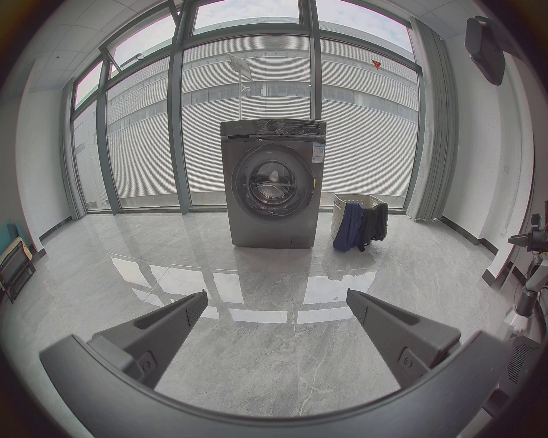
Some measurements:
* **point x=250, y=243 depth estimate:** 105 centimeters
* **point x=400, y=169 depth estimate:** 150 centimeters
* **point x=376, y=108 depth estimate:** 121 centimeters
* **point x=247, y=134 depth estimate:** 73 centimeters
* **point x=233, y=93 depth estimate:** 120 centimeters
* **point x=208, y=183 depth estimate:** 163 centimeters
